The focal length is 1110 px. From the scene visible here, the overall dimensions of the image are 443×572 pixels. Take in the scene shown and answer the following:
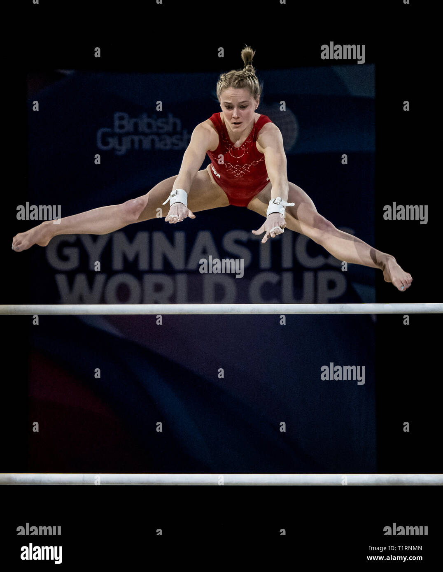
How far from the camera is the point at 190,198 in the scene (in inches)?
228

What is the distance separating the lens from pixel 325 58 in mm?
5980

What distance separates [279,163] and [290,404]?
4.38 ft

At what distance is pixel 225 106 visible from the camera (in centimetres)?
564

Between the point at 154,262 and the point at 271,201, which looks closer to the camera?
the point at 271,201

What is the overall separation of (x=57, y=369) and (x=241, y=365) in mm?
1010

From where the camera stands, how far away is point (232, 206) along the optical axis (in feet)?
20.0

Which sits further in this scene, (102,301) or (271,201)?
(102,301)

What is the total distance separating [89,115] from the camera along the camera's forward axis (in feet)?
20.0

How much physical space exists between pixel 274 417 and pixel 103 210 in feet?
4.73

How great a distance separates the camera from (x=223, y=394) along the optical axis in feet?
19.7

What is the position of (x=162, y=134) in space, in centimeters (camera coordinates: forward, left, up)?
(606, 32, 82)

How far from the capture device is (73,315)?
6195mm

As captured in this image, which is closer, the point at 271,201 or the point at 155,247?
the point at 271,201

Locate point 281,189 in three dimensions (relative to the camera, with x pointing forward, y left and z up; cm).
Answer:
(536, -29, 47)

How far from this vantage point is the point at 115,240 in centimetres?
611

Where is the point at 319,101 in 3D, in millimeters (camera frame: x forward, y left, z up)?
(5977, -528, 992)

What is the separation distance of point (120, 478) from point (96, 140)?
1919 millimetres

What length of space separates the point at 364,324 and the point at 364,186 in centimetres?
75

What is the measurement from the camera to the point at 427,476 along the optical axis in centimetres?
509

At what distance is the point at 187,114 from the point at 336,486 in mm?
2180
